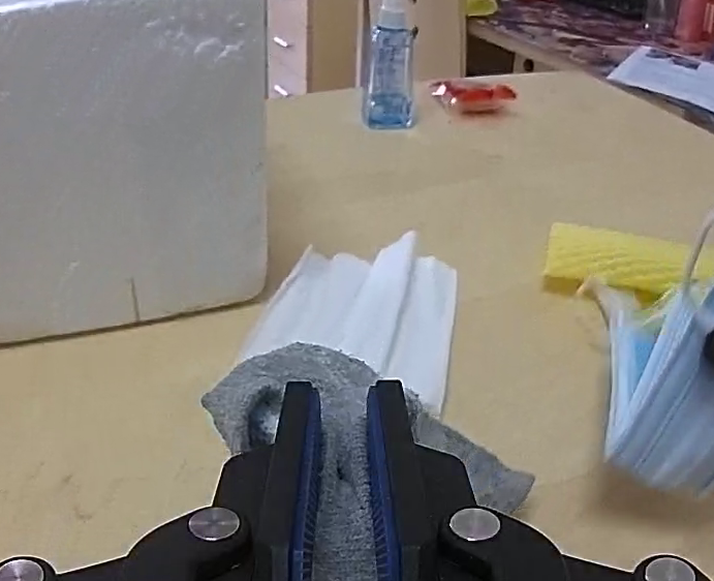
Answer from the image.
depth from camera for the surface at (609, 242)
Reply in plain English.
Relative to the camera, the surface at (609, 242) sits at a depth of 13.6 in.
depth from camera for the surface at (358, 304)
Reply in plain English.
Relative to the camera, the surface at (358, 304) sits at a depth of 12.5 in.
depth from camera for the surface at (688, 406)
Reply in plain English.
Relative to the camera, the surface at (688, 406) sits at a depth of 7.3 in.
depth from camera for the surface at (337, 87)
Reply in plain English.
Relative to the camera, the surface at (337, 87) sits at a depth of 71.6 in.
depth from camera for the surface at (273, 44)
Reply in plain English.
Relative to the camera, the surface at (273, 44) sits at a depth of 77.1 in.
depth from camera for the surface at (175, 171)
Reply in plain English.
Relative to the camera, the surface at (175, 171) sits at a depth of 10.7 in.
Can you measure the surface at (688, 406) to the surface at (358, 304)? Reply in plain English.
The distance separating the surface at (688, 406) and the surface at (358, 304) is roughly 6.8 in.
Say whether the surface at (195, 525) is located less than 1 in from the camera that shot this.
no
